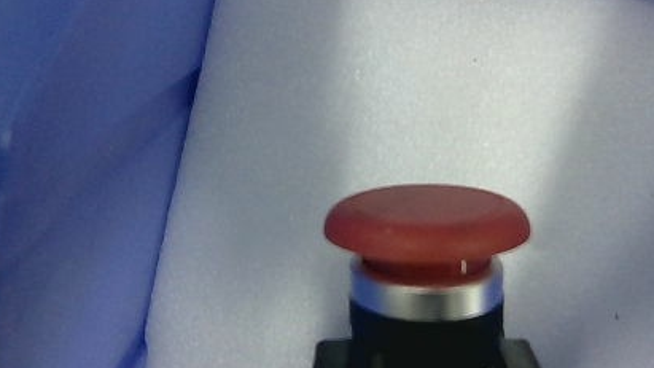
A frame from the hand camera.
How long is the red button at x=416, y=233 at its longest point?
About 4.1 centimeters.

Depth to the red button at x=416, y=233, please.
About 14.0 centimeters.

